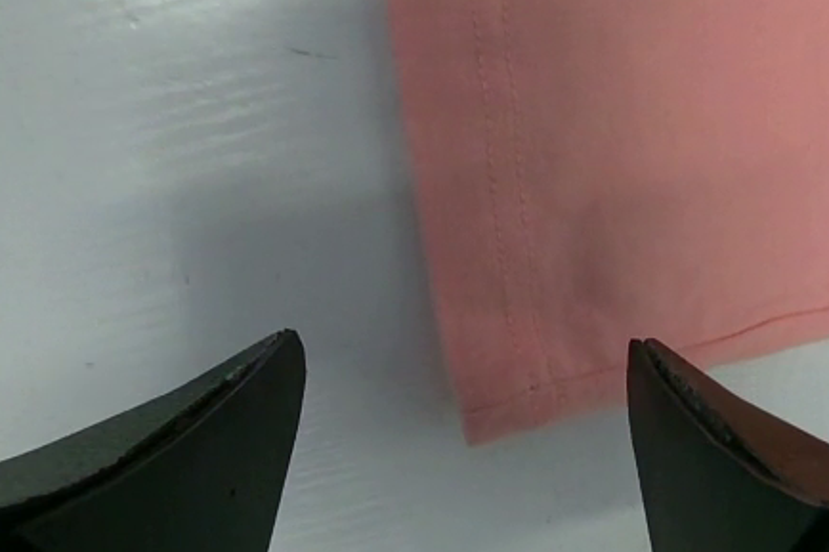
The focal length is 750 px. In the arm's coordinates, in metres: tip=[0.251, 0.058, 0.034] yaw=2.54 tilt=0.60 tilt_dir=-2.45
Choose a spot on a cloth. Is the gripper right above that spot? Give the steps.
Cloth: pixel (751, 65)
Going straight down, the gripper lands at: (445, 299)
Error right in the picture ≈ 0.072 m
Error up in the picture ≈ 0.054 m
Picture right, in the arm's axes = (cos(yaw), sin(yaw)) = (cos(2.54), sin(2.54)) = (-0.824, 0.566)
Picture up, in the arm's axes = (-sin(yaw), cos(yaw)) = (-0.566, -0.824)
Move = error right × picture right + error up × picture up = 0.072 × (-0.824, 0.566) + 0.054 × (-0.566, -0.824) = (-0.090, -0.004) m
Goal = tip + move = (0.251, 0.058) + (-0.090, -0.004) = (0.161, 0.054) m
Length of the move = √((-0.090)² + (-0.004)²) = 0.090 m
Lined up (within 0.02 m)? 0.090 ≥ 0.02, so no
